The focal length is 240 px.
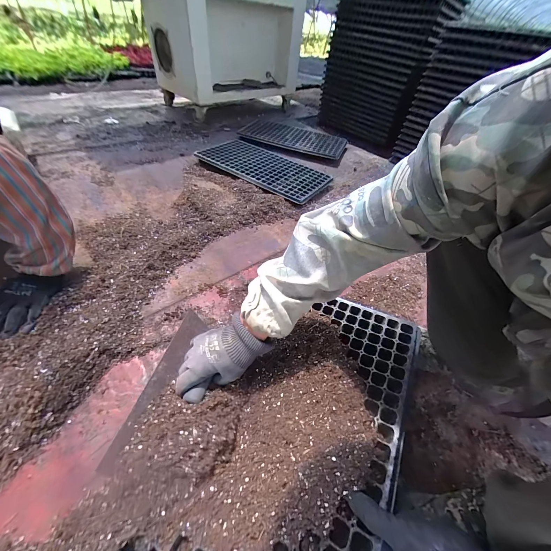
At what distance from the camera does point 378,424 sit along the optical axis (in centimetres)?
36.4

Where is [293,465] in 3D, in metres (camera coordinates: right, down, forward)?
(0.023, 0.240, 0.307)

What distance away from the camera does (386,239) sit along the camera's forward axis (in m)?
0.271

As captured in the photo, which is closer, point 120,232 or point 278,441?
point 278,441

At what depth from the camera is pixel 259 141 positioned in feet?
4.156

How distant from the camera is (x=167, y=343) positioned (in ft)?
1.603

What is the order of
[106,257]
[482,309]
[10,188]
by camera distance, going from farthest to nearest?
[106,257] > [482,309] > [10,188]

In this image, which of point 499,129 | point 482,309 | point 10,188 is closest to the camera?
point 499,129

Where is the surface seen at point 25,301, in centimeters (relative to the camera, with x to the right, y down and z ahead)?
(-48.8, 5.1, 47.4)

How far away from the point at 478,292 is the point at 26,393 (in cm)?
83.3

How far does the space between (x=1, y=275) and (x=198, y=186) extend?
0.603m

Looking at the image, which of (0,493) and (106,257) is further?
(106,257)

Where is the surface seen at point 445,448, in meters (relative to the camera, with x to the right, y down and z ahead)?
(0.291, 0.297, 0.416)

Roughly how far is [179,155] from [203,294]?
839 mm

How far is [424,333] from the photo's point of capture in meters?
0.518

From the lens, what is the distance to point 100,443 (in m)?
0.371

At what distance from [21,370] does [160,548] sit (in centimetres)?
36.4

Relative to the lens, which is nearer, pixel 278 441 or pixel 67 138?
pixel 278 441

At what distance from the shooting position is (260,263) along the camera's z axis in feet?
2.217

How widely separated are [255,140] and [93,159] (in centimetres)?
72.8

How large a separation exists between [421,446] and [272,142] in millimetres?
1332

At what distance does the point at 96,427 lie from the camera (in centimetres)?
38.5

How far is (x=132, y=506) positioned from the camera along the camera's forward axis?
28.2cm
